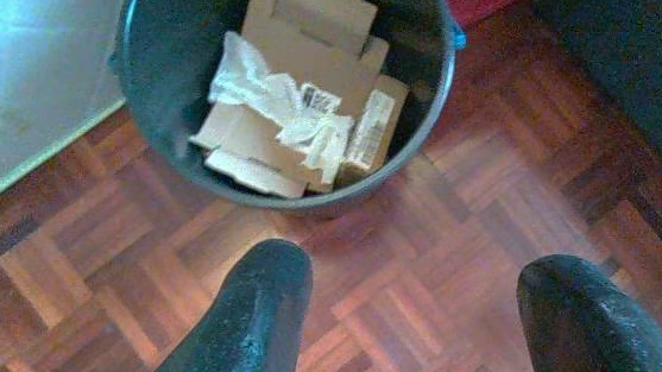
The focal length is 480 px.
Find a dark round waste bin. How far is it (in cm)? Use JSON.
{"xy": [164, 54], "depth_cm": 46.5}
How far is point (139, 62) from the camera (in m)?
0.426
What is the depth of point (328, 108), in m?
0.576
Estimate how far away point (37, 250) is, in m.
0.672
